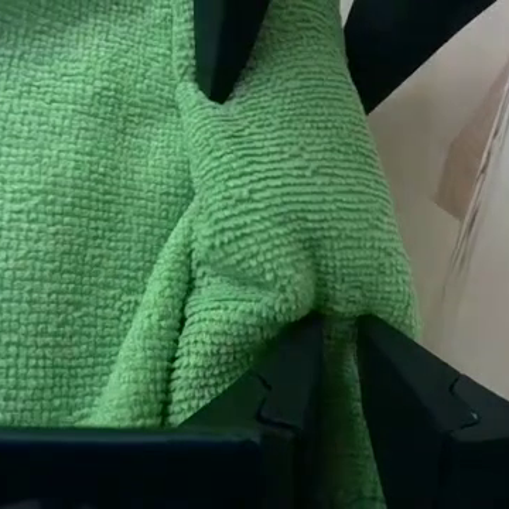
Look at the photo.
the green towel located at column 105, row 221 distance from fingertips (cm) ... 6
